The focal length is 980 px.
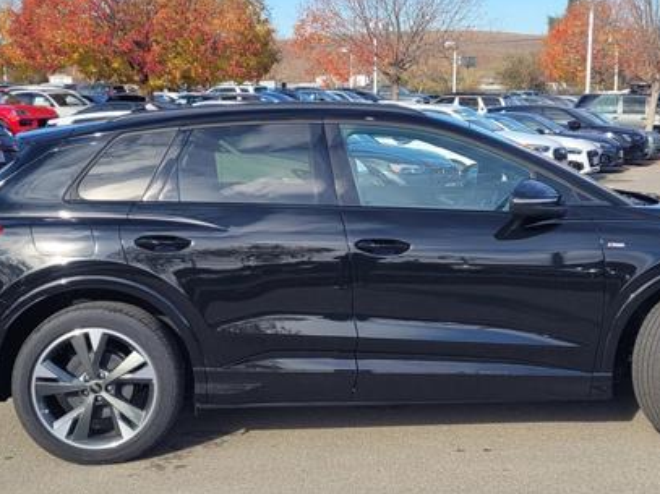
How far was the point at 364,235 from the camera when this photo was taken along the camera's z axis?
4576mm

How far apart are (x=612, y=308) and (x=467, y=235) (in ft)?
2.57

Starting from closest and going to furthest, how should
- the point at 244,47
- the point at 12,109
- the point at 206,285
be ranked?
the point at 206,285
the point at 12,109
the point at 244,47

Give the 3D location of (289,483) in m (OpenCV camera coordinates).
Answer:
(-0.18, 1.08, 4.47)

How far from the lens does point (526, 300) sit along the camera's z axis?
15.1 feet

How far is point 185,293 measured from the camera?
15.1ft

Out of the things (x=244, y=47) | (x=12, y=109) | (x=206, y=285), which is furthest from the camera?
(x=244, y=47)

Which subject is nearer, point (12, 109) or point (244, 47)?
point (12, 109)

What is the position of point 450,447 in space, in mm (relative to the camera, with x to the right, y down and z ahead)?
(598, 1001, 4849)

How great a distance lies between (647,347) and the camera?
467 cm

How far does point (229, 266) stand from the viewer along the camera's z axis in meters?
4.57

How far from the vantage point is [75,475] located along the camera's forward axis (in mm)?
4634

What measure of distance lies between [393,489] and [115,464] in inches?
53.8

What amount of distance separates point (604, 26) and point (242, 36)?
18.6 meters

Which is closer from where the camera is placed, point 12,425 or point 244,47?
point 12,425

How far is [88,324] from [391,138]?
1.70 m

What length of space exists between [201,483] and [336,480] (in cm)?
61

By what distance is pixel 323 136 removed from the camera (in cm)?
480

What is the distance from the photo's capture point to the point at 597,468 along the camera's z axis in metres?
4.53

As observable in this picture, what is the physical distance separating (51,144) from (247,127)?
3.19 feet

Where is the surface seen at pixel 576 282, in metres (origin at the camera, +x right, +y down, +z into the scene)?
(1.17, 0.17, 4.61)

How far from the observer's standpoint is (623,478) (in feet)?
14.4

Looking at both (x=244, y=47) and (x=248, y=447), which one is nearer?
(x=248, y=447)
